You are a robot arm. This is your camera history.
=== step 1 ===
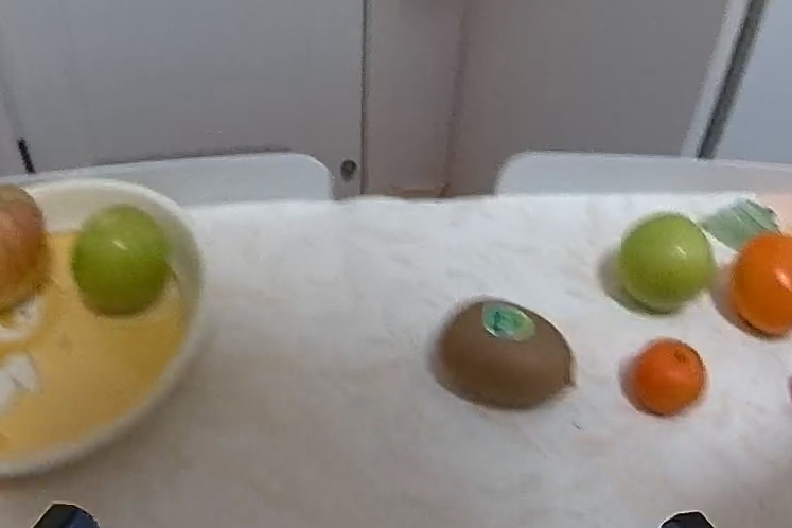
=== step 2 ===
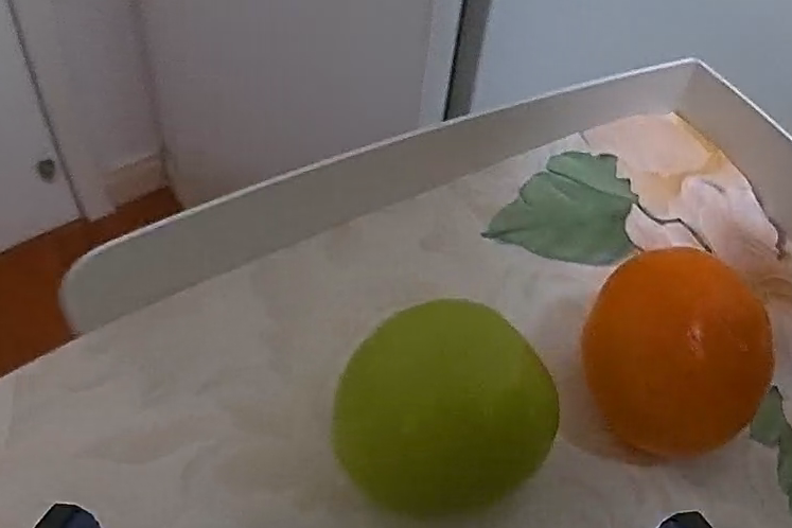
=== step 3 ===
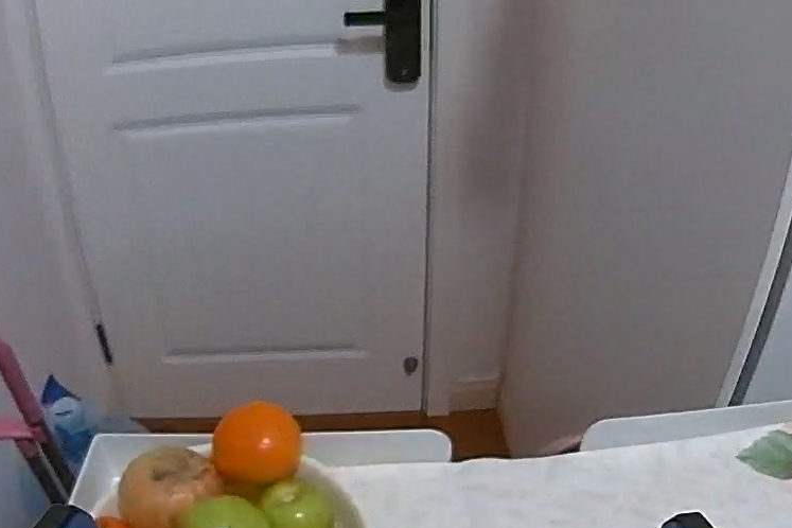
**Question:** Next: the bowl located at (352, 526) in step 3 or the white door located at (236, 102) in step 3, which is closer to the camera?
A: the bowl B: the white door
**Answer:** A

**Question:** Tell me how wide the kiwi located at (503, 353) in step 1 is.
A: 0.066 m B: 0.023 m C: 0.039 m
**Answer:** A

